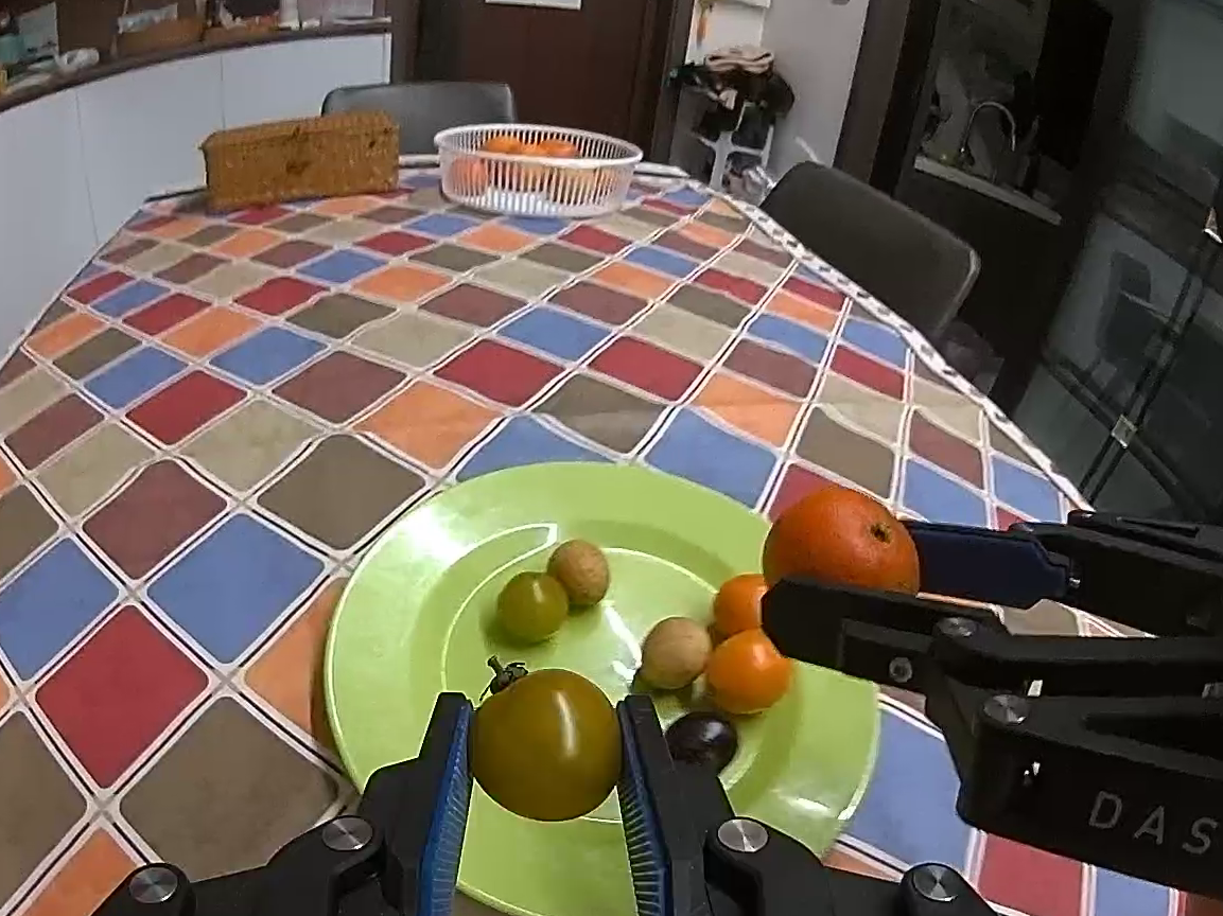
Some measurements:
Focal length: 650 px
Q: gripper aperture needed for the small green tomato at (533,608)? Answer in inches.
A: Approximately 1.2 inches.
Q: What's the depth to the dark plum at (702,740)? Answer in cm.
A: The depth is 21.6 centimetres.
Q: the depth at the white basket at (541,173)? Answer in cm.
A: Looks like 68.8 centimetres.
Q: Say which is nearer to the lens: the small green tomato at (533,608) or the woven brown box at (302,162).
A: The closer one is the small green tomato.
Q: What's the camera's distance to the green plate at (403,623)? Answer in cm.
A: Close to 25.6 centimetres.
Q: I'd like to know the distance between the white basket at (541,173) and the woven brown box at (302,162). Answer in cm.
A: 30.4 centimetres or so.
